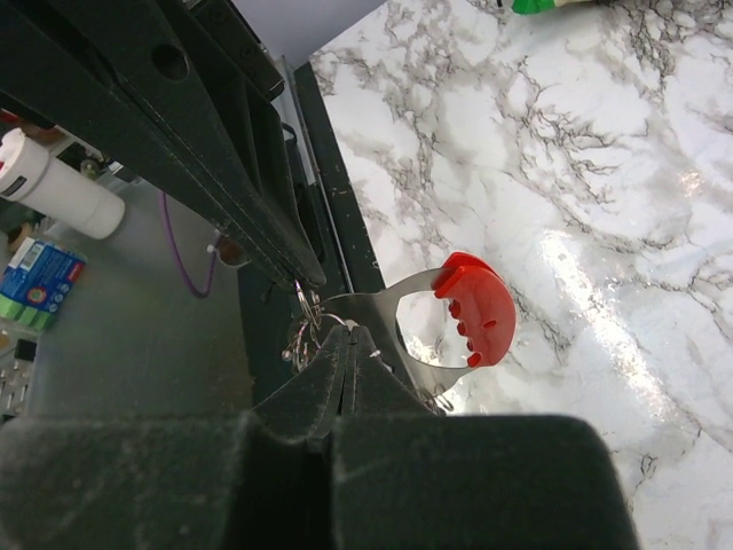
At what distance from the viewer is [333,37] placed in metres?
0.669

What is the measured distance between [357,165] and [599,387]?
1.087 ft

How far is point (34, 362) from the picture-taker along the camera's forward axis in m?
0.652

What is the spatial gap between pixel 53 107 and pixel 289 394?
0.099m

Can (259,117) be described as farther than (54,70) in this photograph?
Yes

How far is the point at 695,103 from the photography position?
13.88 inches

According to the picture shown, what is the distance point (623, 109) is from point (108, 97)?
400 millimetres

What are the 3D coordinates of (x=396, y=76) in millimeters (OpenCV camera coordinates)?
(33, -242, 539)

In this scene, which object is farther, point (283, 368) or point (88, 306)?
point (88, 306)

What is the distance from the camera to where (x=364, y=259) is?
0.448 metres

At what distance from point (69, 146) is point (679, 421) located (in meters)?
2.395

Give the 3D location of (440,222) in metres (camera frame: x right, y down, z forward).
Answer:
(0.066, -0.051, 0.421)

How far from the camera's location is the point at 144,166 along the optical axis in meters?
0.130

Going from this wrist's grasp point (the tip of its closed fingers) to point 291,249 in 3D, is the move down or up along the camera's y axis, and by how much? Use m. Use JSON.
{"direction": "up", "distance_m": 0.029}

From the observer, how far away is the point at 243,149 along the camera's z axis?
0.152 metres

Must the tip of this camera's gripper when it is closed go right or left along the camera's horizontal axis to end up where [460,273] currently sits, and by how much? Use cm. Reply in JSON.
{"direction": "right", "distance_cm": 4.1}

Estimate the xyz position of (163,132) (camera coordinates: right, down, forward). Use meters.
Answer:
(-0.059, -0.042, 0.128)

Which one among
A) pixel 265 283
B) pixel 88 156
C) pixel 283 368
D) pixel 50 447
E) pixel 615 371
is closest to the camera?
pixel 50 447

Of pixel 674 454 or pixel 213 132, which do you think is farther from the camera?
pixel 674 454

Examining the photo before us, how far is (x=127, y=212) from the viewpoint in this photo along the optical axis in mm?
706

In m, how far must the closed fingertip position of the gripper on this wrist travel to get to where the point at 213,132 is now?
0.075

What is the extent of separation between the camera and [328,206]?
50.5 cm

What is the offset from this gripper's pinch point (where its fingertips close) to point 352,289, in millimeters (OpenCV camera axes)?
(-11, -8, 291)

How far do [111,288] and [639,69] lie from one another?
682 mm

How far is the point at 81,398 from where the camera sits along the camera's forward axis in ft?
1.851

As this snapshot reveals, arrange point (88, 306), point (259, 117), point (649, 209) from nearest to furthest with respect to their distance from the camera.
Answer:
point (259, 117), point (649, 209), point (88, 306)

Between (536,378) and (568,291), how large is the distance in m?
0.071
